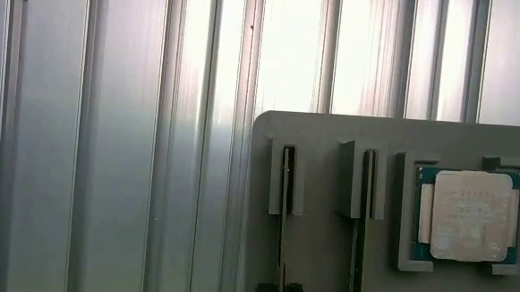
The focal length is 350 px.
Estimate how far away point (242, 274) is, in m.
0.180
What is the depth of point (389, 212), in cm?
17.5
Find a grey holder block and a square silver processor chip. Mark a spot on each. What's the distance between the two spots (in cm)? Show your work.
Grey holder block: at (319, 272), depth ≈ 17.6 cm
Square silver processor chip: at (468, 215), depth ≈ 16.6 cm
Gap in the image plane ≈ 7.5 cm
Depth gap = 17.6 − 16.6 = 1.0 cm
Straight-line distance = √(gap in the image plane² + depth gap²) = √(7.5² + 1.0²) = 7.6 cm
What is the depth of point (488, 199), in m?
0.166
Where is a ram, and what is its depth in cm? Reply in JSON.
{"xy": [283, 227], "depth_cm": 15.6}
